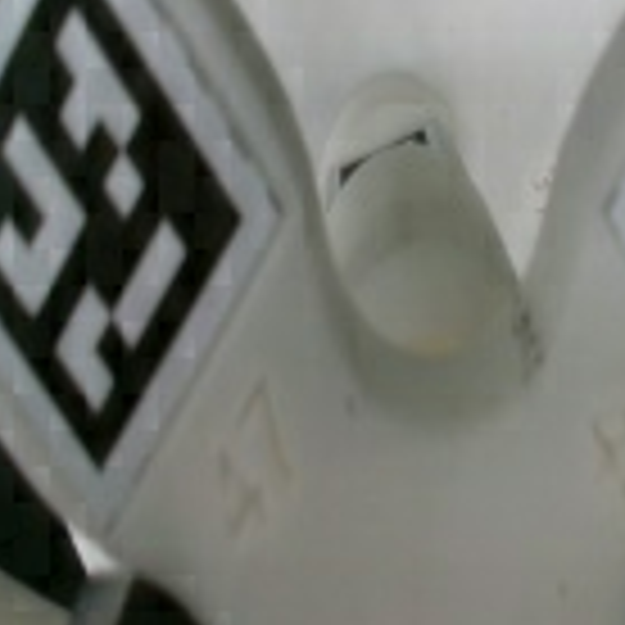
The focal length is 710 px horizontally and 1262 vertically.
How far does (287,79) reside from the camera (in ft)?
0.640

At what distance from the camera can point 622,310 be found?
0.063 metres

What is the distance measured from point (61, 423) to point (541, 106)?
155 millimetres

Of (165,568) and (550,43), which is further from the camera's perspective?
(550,43)

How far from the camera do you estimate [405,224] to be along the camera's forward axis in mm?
132

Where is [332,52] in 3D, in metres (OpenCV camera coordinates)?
(0.005, -0.040, 0.193)

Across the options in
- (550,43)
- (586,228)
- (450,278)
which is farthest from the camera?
(550,43)

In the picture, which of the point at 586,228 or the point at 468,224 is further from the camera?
the point at 468,224

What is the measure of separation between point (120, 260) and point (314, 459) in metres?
0.021

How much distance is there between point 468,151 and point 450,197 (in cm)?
5.9

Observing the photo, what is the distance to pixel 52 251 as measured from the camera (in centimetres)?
6.5

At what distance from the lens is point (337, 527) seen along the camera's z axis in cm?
7.4

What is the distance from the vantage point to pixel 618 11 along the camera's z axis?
0.612 feet

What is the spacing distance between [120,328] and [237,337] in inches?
0.41

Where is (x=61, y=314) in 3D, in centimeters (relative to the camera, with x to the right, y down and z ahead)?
(-2.2, 0.0, 6.7)

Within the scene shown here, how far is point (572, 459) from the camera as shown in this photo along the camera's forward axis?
0.069m

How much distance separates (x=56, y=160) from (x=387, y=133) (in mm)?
118

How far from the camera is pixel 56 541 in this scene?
0.731ft

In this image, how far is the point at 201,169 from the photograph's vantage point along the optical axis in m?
0.063

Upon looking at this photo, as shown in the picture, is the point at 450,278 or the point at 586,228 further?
the point at 450,278

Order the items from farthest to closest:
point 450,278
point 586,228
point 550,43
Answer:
point 550,43 > point 450,278 > point 586,228

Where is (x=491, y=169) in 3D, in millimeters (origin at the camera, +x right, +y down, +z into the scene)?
(50, -23, 197)
